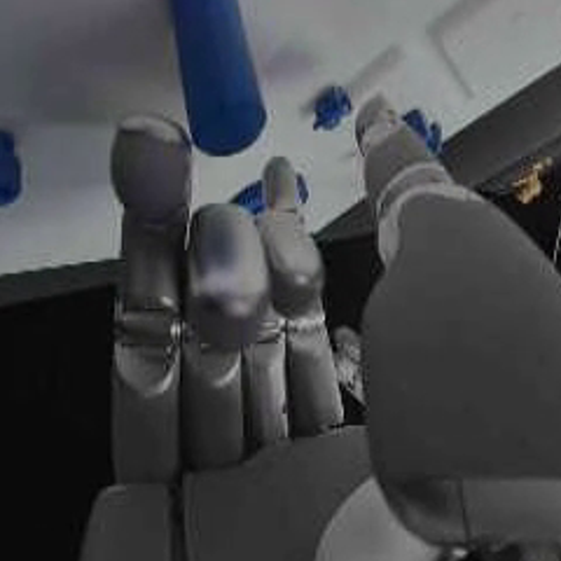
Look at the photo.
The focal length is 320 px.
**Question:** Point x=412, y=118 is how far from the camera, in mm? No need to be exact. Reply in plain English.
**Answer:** Close to 174 millimetres.

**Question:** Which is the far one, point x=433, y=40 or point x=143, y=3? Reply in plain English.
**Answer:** Point x=433, y=40 is further away.

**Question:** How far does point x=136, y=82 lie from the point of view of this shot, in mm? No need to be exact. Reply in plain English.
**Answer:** Point x=136, y=82 sits about 92 millimetres away.

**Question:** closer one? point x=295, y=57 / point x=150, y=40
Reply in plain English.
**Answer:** Point x=150, y=40 is closest.

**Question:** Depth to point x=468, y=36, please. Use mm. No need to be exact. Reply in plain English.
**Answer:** 124 millimetres, roughly.

